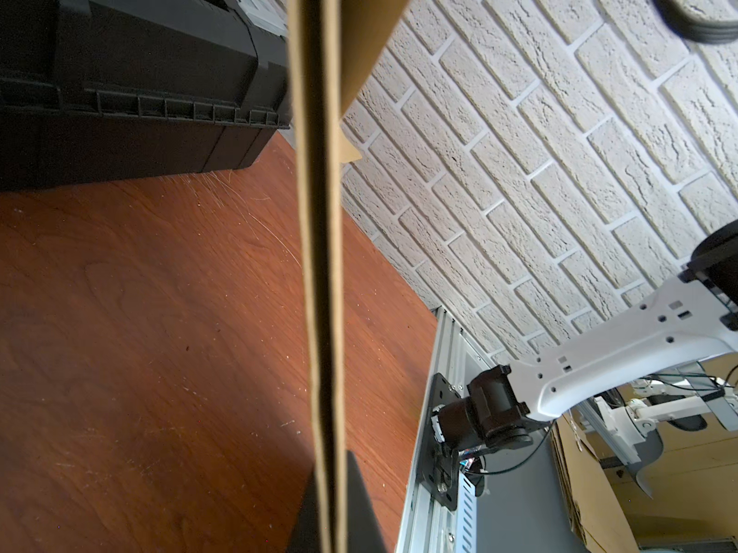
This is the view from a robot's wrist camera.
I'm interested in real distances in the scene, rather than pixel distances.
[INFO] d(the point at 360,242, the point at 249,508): 45.9 cm.
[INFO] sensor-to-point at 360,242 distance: 62.5 cm.
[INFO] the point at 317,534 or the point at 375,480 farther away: The point at 375,480.
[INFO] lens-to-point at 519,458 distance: 62.1 cm.
